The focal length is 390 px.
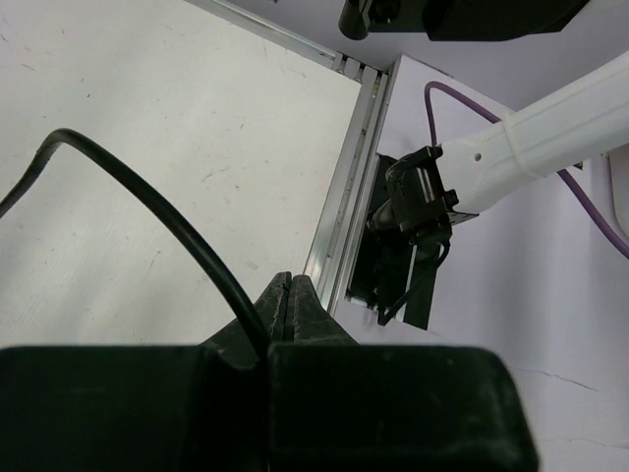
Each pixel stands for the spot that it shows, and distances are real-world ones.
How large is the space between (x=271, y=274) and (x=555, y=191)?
0.482 m

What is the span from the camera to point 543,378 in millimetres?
505

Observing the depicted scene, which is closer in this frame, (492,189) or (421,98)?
(492,189)

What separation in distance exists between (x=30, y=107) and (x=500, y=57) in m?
0.608

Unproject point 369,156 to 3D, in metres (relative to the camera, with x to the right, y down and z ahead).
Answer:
(0.084, -0.113, 0.524)

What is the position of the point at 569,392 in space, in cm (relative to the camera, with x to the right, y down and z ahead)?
(35.1, 20.5, 51.0)

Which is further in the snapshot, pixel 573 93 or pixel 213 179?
pixel 213 179

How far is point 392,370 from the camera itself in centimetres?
3.3

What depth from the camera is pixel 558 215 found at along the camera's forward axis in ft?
1.946

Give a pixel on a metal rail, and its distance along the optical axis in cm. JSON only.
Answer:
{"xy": [346, 203], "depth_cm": 49.5}

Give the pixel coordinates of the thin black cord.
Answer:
(146, 203)

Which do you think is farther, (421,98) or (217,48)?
(421,98)

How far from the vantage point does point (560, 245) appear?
57.8 centimetres

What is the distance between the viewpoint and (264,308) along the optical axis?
0.346 feet

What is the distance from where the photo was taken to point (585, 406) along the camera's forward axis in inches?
20.14

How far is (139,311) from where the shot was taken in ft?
1.256

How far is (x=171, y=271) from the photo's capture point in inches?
15.88

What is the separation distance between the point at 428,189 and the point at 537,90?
38.4 cm

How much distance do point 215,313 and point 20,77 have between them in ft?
1.102
